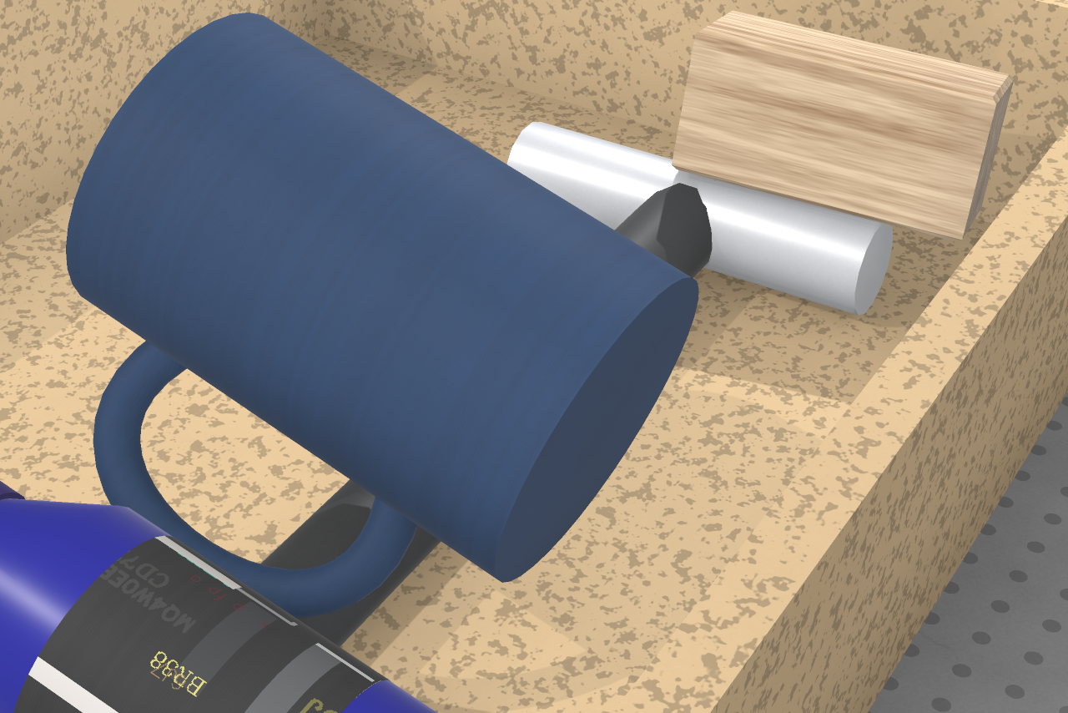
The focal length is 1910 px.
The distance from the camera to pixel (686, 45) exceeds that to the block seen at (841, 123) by 8 cm.
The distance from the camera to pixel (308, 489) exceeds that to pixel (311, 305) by 10 cm.
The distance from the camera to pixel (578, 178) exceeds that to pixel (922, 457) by 17 cm.
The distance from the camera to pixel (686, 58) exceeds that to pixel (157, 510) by 20 cm.
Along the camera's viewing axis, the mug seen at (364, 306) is 36 cm out.
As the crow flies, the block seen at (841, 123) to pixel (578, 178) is 8 cm.
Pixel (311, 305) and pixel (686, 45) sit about 26 cm from each other.
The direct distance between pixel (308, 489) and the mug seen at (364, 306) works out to 12 cm.
